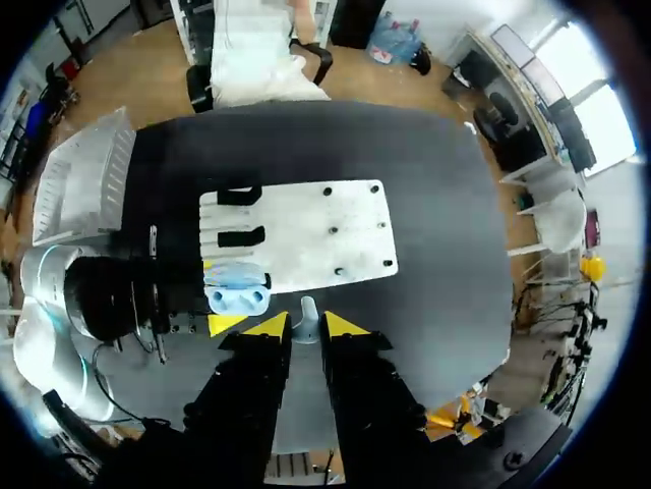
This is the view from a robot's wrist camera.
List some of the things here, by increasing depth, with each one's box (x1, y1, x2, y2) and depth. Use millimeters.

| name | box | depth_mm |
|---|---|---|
| light blue plastic part | [204, 263, 271, 316] | 160 |
| black plastic part | [218, 226, 265, 248] | 280 |
| black plastic part | [218, 185, 262, 206] | 284 |
| white pegboard | [199, 180, 398, 293] | 318 |
| black plastic part | [186, 65, 214, 113] | 522 |
| black plastic part | [290, 39, 334, 86] | 647 |

